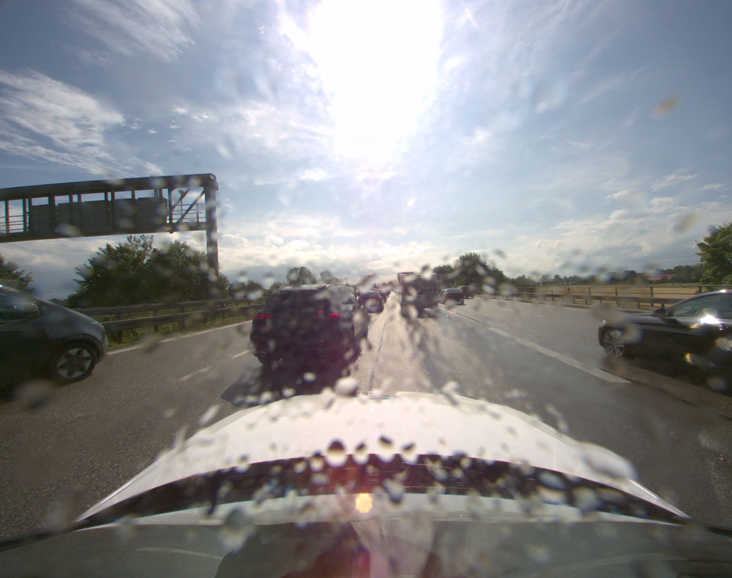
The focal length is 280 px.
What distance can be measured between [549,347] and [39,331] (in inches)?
390

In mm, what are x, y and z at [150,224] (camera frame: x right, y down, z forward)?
(-11635, -3418, 15097)

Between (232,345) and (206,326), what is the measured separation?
543 cm

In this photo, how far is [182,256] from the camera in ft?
139

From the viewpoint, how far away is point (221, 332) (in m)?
10.6

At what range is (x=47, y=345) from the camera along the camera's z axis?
465cm

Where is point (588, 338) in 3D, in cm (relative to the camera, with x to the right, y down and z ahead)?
(596, 132, 722)

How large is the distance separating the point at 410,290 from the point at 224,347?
34.7 ft

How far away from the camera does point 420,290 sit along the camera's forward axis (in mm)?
15879

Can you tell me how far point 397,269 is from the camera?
43.8 m

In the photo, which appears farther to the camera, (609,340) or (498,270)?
(498,270)

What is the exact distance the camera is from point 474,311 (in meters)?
16.7

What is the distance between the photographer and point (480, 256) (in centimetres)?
5995

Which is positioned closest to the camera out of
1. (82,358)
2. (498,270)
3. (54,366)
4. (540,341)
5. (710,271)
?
(54,366)

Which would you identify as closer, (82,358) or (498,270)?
(82,358)

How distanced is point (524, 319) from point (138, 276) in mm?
43442

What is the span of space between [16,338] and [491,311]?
1699cm

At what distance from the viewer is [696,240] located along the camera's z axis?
17.4 metres

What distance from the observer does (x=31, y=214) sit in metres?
15.9

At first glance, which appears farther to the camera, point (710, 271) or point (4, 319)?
point (710, 271)

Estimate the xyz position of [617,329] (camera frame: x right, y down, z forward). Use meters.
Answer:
(4.97, 0.80, 5.33)

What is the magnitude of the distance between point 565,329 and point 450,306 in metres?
13.1

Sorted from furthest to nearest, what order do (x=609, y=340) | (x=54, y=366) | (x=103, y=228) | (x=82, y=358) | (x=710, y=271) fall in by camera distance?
1. (x=710, y=271)
2. (x=103, y=228)
3. (x=609, y=340)
4. (x=82, y=358)
5. (x=54, y=366)
